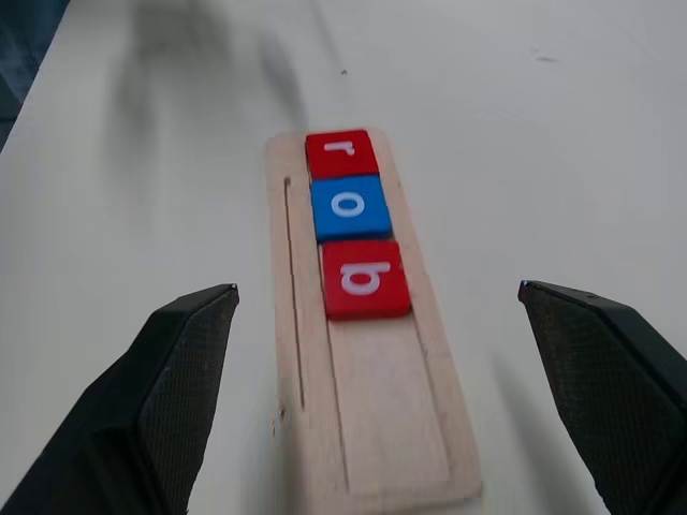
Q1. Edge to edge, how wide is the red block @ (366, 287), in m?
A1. For the red block @ (366, 287), the width is 0.031 meters.

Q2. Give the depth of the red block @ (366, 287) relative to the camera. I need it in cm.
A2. The camera sees the red block @ (366, 287) at a depth of 16.3 centimeters.

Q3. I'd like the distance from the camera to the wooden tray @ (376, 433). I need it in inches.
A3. Relative to the camera, the wooden tray @ (376, 433) sits at a depth of 5.6 inches.

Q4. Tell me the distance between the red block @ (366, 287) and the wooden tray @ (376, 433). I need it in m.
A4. The actual distance between the red block @ (366, 287) and the wooden tray @ (376, 433) is close to 0.052 meters.

